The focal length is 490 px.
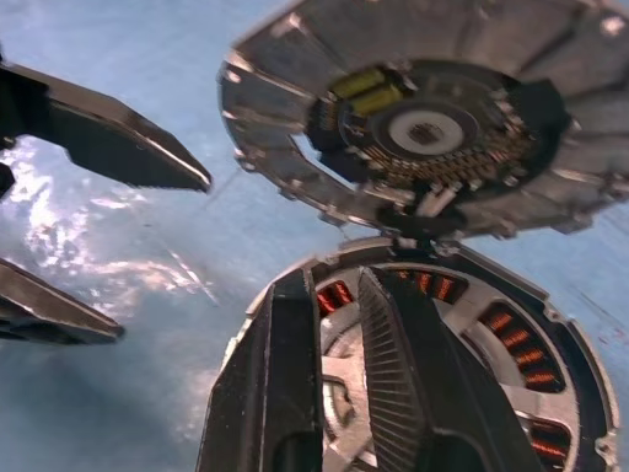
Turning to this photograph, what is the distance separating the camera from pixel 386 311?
0.269ft

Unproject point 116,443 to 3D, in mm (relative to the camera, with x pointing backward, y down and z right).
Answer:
(-161, 71, -68)

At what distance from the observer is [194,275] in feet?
0.678

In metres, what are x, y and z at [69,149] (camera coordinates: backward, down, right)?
(-0.157, -0.029, -0.082)

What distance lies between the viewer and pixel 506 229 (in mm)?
126

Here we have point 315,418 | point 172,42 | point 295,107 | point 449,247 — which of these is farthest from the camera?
point 172,42

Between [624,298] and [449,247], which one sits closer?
[449,247]

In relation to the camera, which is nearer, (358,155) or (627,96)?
(627,96)

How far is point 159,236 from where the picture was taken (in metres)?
0.222

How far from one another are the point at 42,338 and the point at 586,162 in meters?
0.136

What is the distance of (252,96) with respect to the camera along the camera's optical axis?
0.097 meters

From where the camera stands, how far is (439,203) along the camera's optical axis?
12.5 centimetres

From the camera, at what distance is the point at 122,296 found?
200 millimetres

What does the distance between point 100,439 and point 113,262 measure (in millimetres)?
79

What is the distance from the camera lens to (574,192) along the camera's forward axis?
105 mm

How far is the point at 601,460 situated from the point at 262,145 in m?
0.107

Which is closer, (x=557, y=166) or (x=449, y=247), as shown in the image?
(x=557, y=166)

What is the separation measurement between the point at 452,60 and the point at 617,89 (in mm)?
26

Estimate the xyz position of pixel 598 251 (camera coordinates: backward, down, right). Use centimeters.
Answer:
(-19.5, 0.6, 11.0)

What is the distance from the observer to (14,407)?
0.171 metres

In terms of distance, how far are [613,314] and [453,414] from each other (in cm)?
14.4

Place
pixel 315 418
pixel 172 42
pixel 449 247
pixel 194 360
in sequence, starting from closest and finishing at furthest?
pixel 315 418 → pixel 449 247 → pixel 194 360 → pixel 172 42
